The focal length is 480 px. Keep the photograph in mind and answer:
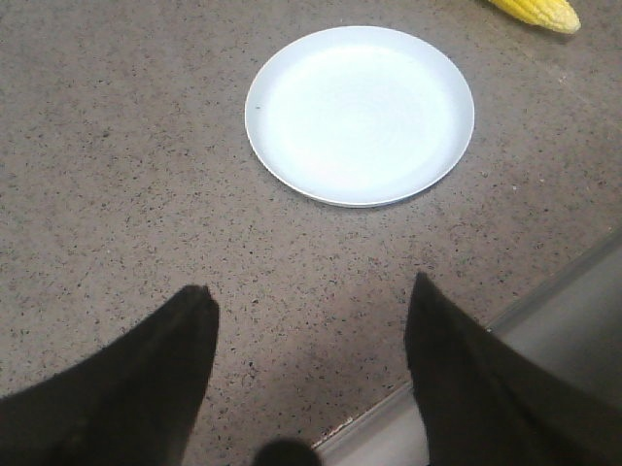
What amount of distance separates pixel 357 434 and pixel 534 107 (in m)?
0.293

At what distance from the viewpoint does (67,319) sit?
1.084ft

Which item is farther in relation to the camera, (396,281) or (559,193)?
(559,193)

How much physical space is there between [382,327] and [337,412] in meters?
0.060

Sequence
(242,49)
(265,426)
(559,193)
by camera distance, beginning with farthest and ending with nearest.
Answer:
(242,49) > (559,193) > (265,426)

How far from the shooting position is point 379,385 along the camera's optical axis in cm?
30.2

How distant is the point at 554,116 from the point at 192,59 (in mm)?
320

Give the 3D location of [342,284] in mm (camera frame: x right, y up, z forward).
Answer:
(22, -51, 333)

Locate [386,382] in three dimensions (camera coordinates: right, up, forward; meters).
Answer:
(0.047, -0.108, 0.302)

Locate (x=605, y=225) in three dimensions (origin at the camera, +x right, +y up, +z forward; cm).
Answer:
(21.2, -1.0, 34.7)

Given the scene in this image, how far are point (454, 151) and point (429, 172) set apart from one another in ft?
0.083

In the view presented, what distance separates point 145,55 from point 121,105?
0.201ft

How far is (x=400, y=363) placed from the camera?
0.307m

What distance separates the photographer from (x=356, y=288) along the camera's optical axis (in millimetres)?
331

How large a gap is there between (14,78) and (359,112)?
1.056 ft

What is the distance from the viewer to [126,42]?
18.15 inches

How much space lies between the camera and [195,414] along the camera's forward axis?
10.8 centimetres

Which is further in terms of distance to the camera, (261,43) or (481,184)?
(261,43)

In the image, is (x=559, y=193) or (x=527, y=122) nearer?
(x=559, y=193)

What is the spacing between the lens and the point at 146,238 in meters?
0.358

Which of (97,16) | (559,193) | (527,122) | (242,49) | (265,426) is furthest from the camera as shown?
(97,16)

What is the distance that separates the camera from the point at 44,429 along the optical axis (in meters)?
0.063

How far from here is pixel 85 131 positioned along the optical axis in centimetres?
41.0
